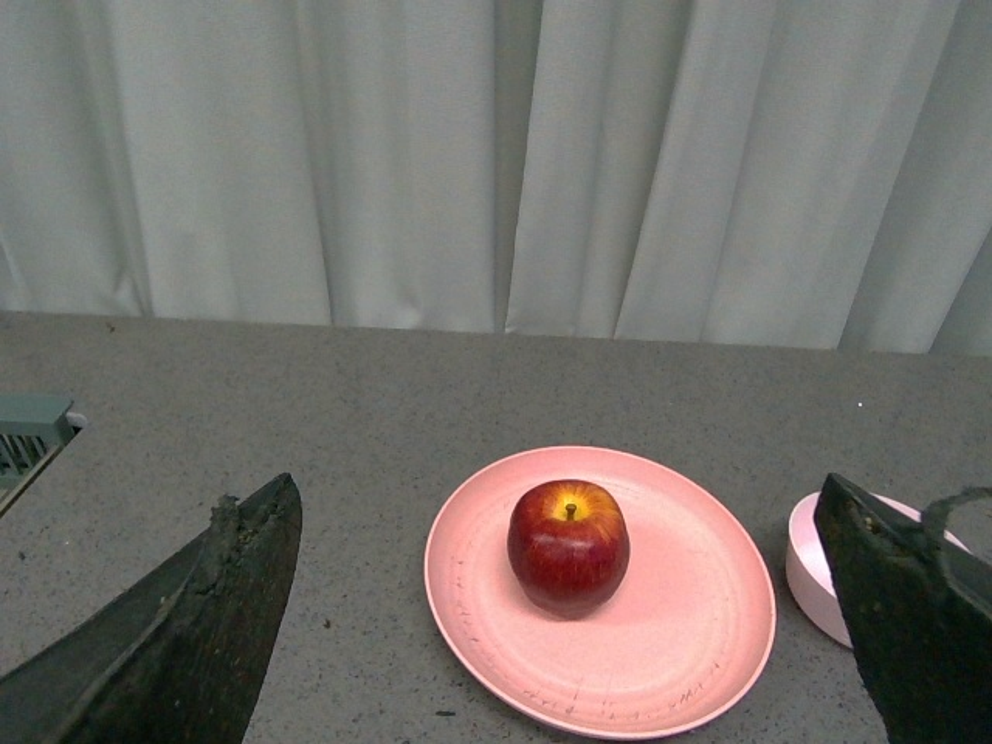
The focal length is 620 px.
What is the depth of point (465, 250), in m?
0.665
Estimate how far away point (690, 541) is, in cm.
45.4
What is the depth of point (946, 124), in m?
0.602
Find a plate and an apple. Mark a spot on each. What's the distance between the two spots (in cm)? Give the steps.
Plate: pixel (648, 667), depth ~ 37.5 cm
Apple: pixel (566, 538), depth ~ 36.8 cm
Offset across the image ~ 9.6 cm
Depth offset = 37.5 - 36.8 = 0.7 cm
Total distance = sqrt(offset across the image**2 + depth offset**2) = sqrt(9.6**2 + 0.7**2) = 9.6 cm
